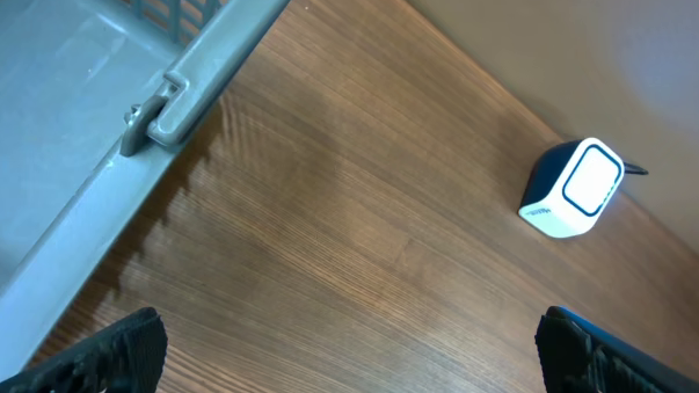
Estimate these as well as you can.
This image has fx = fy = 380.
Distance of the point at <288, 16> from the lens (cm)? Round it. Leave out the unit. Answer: 45
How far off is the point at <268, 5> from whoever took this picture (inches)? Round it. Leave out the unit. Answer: 5
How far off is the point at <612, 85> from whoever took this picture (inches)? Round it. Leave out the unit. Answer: 19
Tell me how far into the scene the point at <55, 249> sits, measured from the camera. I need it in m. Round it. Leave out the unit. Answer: 0.11
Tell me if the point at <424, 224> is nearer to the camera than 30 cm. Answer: No.
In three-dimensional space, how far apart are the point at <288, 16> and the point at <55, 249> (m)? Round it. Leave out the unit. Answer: 0.41
